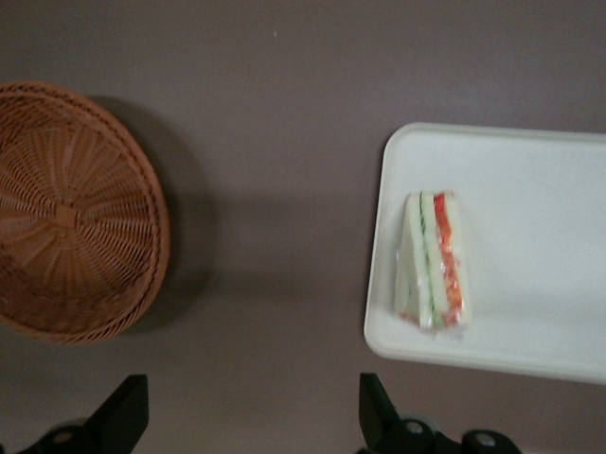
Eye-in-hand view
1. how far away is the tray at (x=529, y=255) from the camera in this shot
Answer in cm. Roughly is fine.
That's 40 centimeters.
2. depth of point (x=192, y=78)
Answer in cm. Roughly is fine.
Its depth is about 40 centimeters.
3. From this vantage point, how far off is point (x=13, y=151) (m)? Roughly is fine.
About 0.43 meters.
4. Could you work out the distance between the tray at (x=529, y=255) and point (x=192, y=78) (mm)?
They're about 419 millimeters apart.
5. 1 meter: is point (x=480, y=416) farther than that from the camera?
no
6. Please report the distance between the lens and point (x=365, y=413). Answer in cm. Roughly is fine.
It's roughly 13 centimeters from the lens.
